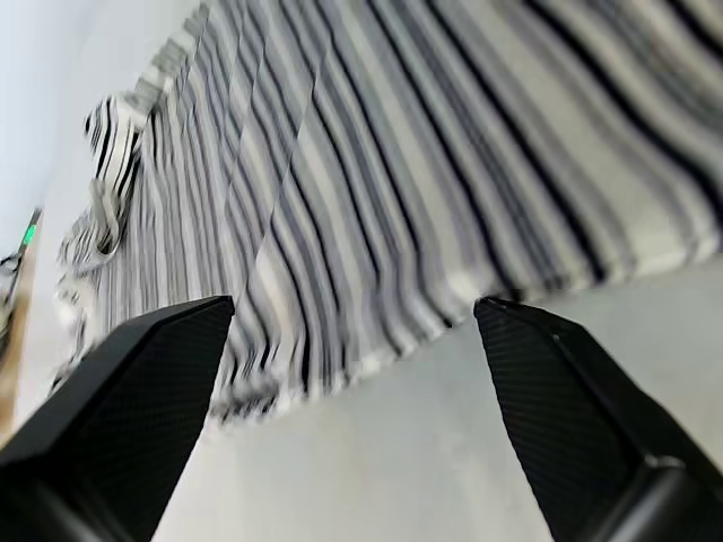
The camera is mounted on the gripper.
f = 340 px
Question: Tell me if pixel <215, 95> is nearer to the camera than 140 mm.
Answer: No.

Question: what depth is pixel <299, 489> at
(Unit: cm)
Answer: Estimated at 16.4 cm.

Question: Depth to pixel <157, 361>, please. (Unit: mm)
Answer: Its depth is about 64 mm.

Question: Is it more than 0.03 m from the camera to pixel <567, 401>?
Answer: Yes.

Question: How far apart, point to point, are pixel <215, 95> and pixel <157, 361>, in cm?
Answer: Approximately 25.2 cm.

